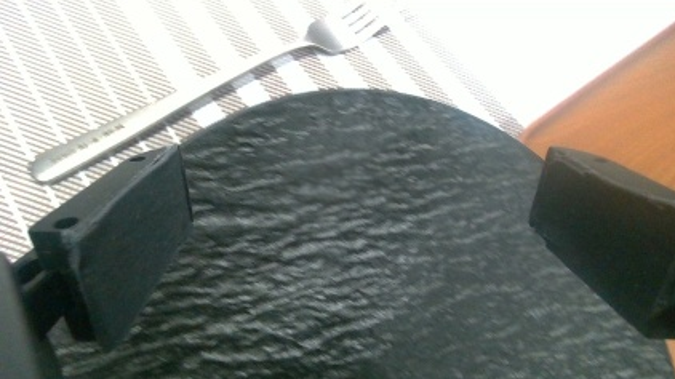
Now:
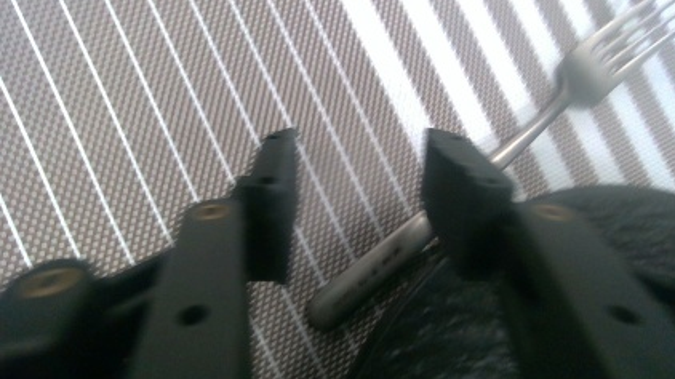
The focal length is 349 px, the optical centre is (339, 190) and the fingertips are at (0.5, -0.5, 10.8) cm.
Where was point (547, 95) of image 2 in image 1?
[294, 37]
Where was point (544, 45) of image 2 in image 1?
[295, 12]
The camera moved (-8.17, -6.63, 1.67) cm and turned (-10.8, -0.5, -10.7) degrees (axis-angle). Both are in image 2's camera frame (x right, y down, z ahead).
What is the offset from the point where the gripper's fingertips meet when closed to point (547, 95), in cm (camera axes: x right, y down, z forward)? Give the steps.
Match in image 1: (294, 37)
Lens distortion: small
Corrected for the turn = (294, 37) rotated by (10.8, 0.5, 10.7) degrees = (331, -55)
Disparity in x = 331 - 547 = -216 px
Pixels from centre = 331 - 339 = -8 px
Depth = (focal length * move right - pixels from centre * move ahead) / disparity = (349 * (-8.17) - (-8) * 1.67) / (-216) = (-2851.33 - (-13.36)) / (-216) = -2837.97 / (-216) = 13.1 cm
Right of the camera = (x - centre x) * depth / focal length = (547 - 339) * 13.1 / 349 = 7.8 cm
Down from the camera = (y - centre y) * depth / focal length = (95 - 190) * 13.1 / 349 = -3.6 cm
From the fingertips = (right, down, depth) - fingertips = (7.8, -3.6, 13.1) - (0.5, -0.5, 10.8) = (7.3, -3.1, 2.3) cm
Between the fingers? no
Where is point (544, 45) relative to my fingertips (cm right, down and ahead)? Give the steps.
Match in image 1: (295, 12)
Lens distortion: small
Corrected for the turn = (295, 12) rotated by (10.8, 0.5, 10.7) degrees = (337, -86)
Disparity in x = 337 - 544 = -207 px
Pixels from centre = 337 - 339 = -2 px
Depth = (focal length * move right - pixels from centre * move ahead) / disparity = (349 * (-8.17) - (-2) * 1.67) / (-207) = (-2851.33 - (-3.34)) / (-207) = -2847.99 / (-207) = 13.8 cm
Right of the camera = (x - centre x) * depth / focal length = (544 - 339) * 13.8 / 349 = 8.1 cm
Down from the camera = (y - centre y) * depth / focal length = (45 - 190) * 13.8 / 349 = -5.7 cm
From the fingertips = (right, down, depth) - fingertips = (8.1, -5.7, 13.8) - (0.5, -0.5, 10.8) = (7.6, -5.2, 3.0) cm
Between the fingers? no
